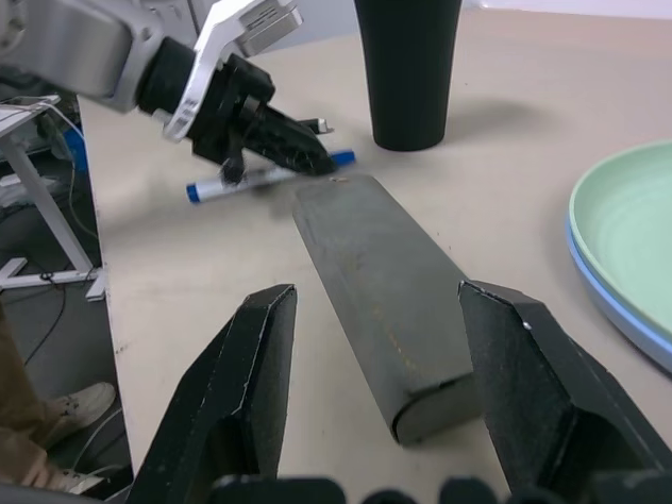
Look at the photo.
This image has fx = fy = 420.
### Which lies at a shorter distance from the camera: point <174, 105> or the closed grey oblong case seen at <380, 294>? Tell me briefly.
The closed grey oblong case seen at <380, 294>.

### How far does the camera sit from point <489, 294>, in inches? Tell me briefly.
3.4 in.

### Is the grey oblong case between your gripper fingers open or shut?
The grey case is shut.

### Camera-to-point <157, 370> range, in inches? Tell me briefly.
About 7.7 in.

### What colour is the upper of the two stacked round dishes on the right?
Pale green

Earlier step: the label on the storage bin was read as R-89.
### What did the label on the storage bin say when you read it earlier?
The label on the storage bin said R-89.

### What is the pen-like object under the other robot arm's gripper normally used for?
It is normally used for writing or drawing.

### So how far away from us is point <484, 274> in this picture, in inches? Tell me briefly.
About 8.5 in.

